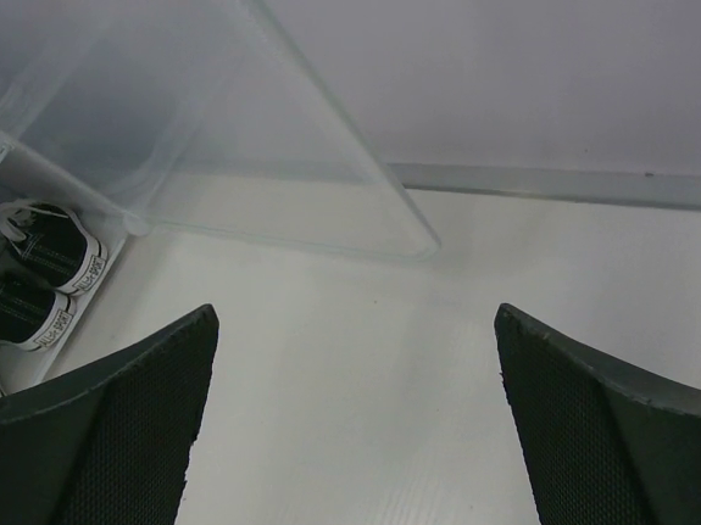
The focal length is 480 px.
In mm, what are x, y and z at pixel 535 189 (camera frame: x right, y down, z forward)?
(134, -53, 341)

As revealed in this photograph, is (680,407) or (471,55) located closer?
(680,407)

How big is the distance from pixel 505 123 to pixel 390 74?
3.23 inches

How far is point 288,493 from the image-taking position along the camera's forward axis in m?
0.324

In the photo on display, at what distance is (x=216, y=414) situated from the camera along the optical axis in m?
0.384

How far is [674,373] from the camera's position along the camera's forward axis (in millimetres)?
252

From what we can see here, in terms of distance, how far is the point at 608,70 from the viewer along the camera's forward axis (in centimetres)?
24.5

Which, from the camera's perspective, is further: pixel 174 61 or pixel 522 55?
pixel 174 61

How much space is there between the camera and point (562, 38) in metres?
0.239

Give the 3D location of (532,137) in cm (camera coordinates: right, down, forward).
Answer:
(12.1, -8.4, 31.2)

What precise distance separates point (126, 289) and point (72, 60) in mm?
236

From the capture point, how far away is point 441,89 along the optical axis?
30.3 cm

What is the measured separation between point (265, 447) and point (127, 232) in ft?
1.053

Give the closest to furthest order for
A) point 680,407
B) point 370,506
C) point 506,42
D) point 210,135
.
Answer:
point 680,407 < point 506,42 < point 370,506 < point 210,135

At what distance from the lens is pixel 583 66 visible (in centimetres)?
24.9

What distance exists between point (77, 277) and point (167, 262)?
0.094m

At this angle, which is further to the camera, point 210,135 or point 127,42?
point 210,135

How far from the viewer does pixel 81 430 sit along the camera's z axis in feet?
0.260

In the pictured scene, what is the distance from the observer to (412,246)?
0.371 m

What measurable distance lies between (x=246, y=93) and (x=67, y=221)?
1.070 feet

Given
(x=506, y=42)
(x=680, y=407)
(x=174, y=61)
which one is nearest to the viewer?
(x=680, y=407)

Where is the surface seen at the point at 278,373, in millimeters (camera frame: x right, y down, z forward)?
(-56, 86, 375)

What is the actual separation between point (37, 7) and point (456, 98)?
1.024ft
